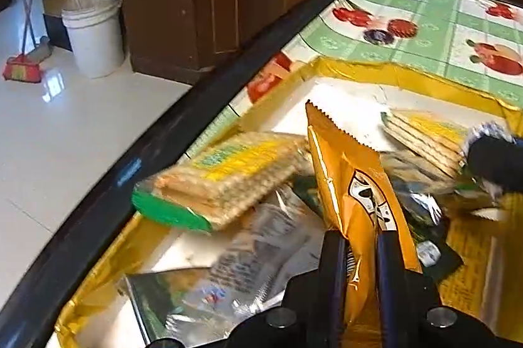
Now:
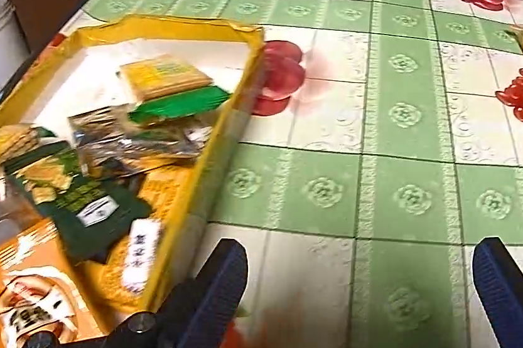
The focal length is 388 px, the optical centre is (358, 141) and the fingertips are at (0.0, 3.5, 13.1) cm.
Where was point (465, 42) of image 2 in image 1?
out of view
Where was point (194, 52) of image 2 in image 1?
[450, 115]
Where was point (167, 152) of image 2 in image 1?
[472, 203]
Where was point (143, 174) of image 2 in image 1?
[448, 220]
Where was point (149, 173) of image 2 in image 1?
[451, 221]
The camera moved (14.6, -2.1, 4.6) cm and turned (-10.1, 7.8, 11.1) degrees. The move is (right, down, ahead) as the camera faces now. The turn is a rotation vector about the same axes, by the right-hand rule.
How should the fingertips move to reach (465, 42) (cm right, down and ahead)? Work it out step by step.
Match in image 1: out of view, so can't triangulate
Depth by eye ≈ 34.0 cm
Right of the camera ≈ 9.8 cm
Down from the camera ≈ -9.2 cm
From the fingertips = (right, down, depth) - fingertips = (9.8, -9.2, 34.0) - (0.0, 3.5, 13.1) = (9.8, -12.7, 20.9) cm
If I closed now, would that point be between the fingertips? no
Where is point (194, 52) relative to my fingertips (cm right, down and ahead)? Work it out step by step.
Match in image 1: (450, 115)
Lens distortion: too large to triangulate
Depth by eye ≈ 27.0 cm
Right of the camera ≈ -12.4 cm
Down from the camera ≈ -6.7 cm
From the fingertips = (right, down, depth) - fingertips = (-12.4, -6.7, 27.0) - (0.0, 3.5, 13.1) = (-12.4, -10.2, 13.9) cm
If I closed now, would that point be between the fingertips? no
